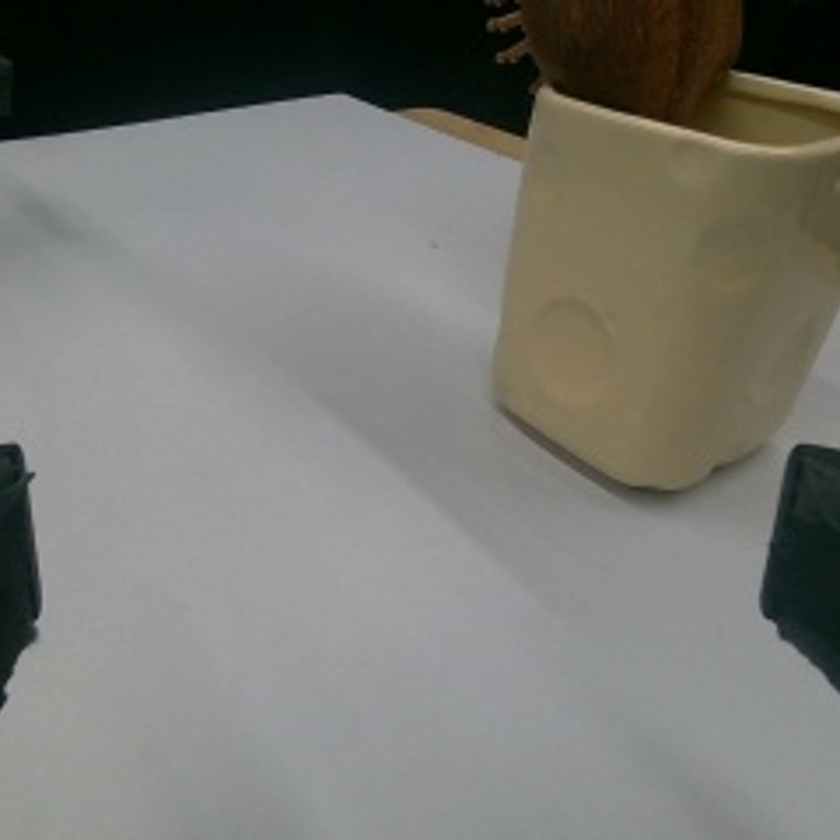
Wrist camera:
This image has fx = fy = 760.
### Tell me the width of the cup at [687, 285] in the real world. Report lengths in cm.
Best guess: 9.7 cm.

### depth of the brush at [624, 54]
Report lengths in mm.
Around 210 mm.

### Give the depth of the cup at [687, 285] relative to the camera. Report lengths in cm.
I'd say 19.4 cm.

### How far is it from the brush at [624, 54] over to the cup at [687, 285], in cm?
Approximately 7.0 cm.

